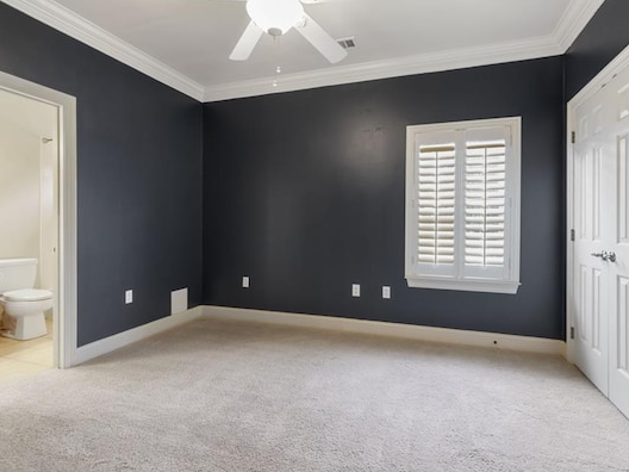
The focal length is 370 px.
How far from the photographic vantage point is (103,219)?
325cm

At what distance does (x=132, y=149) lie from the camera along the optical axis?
11.6ft

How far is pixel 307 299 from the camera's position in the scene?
13.6 ft

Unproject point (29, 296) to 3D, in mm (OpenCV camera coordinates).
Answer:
(-2874, 605, 3730)

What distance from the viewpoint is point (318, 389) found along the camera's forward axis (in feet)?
8.47

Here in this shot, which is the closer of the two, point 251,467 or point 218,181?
point 251,467

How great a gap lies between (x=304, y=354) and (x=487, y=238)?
1.98m

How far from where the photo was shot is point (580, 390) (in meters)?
2.56

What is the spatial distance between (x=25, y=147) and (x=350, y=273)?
4212 millimetres

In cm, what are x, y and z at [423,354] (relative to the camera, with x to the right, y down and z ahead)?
(95, 103, 326)

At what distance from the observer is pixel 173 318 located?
410cm

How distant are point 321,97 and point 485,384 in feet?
10.3

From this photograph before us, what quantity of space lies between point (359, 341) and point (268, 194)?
6.25 feet

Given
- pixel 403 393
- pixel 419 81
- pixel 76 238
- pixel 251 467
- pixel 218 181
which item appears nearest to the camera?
pixel 251 467

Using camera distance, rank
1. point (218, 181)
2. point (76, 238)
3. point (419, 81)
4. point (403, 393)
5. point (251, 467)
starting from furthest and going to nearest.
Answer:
point (218, 181)
point (419, 81)
point (76, 238)
point (403, 393)
point (251, 467)

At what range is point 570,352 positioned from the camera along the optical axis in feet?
10.1

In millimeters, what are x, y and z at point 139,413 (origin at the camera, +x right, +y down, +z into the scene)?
(-1047, 1060, 2232)

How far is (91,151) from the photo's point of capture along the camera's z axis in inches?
123

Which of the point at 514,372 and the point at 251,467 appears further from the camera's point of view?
the point at 514,372

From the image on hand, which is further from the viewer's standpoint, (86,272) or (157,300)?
(157,300)

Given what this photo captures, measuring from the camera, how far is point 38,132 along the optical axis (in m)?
4.51

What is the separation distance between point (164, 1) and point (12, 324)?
354cm

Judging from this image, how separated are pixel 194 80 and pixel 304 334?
10.1 feet
